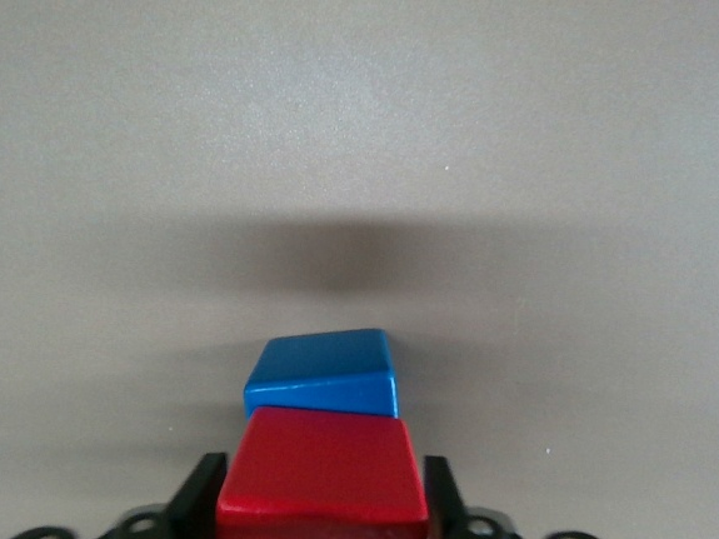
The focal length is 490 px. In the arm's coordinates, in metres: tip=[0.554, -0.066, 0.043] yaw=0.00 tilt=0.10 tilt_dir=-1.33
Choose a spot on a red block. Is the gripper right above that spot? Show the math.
Red block: pixel (320, 495)
Spot straight below the gripper: (329, 478)
Gap right in the picture ~ 0.000 m
Gap up in the picture ~ 0.022 m (measured parallel to the ground, though from here the point appears below the landing spot)
Picture right, in the arm's axes = (cos(yaw), sin(yaw)) = (cos(0.00), sin(0.00)) = (1.000, 0.000)
Picture up, in the arm's axes = (-sin(yaw), cos(yaw)) = (0.000, 1.000)
Move = gap right * picture right + gap up * picture up = 0.000 * (1.000, 0.000) + 0.022 * (0.000, 1.000) = (0.000, 0.022) m
Goal = tip + move = (0.554, -0.066) + (0.000, 0.022) = (0.554, -0.044) m
Length of the move = sqrt(0.000**2 + 0.022**2) = 0.022 m
Lined up (within 0.02 m)? 0.022 >= 0.02, so no
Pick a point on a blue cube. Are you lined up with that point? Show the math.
Blue cube: pixel (326, 377)
Spot straight below the gripper: (329, 478)
Gap right in the picture ~ 0.000 m
Gap up in the picture ~ 0.036 m
Picture right, in the arm's axes = (cos(yaw), sin(yaw)) = (cos(0.00), sin(0.00)) = (1.000, 0.000)
Picture up, in the arm's axes = (-sin(yaw), cos(yaw)) = (0.000, 1.000)
Move = gap right * picture right + gap up * picture up = 0.000 * (1.000, 0.000) + 0.036 * (0.000, 1.000) = (0.000, 0.036) m
Goal = tip + move = (0.554, -0.066) + (0.000, 0.036) = (0.554, -0.030) m
Length of the move = sqrt(0.000**2 + 0.036**2) = 0.036 m
Lined up (within 0.02 m)? 0.036 >= 0.02, so no
